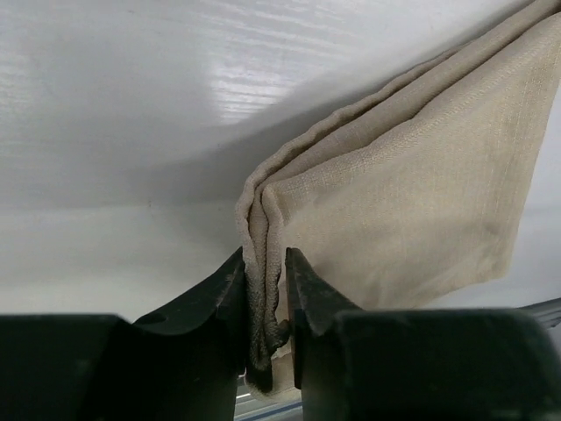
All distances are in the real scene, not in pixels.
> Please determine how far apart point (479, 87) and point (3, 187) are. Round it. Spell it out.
twenty centimetres
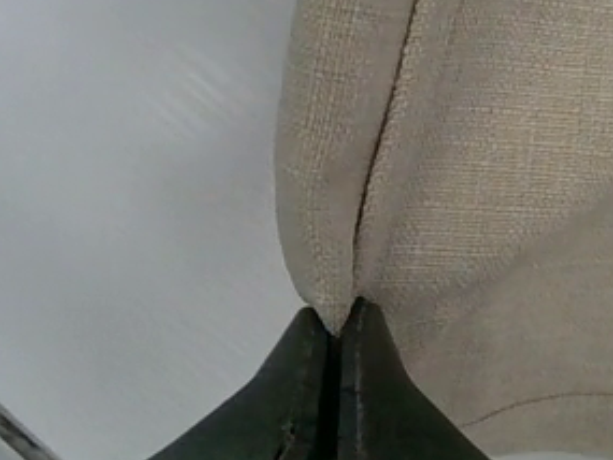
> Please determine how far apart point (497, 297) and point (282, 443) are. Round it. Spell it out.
twelve centimetres
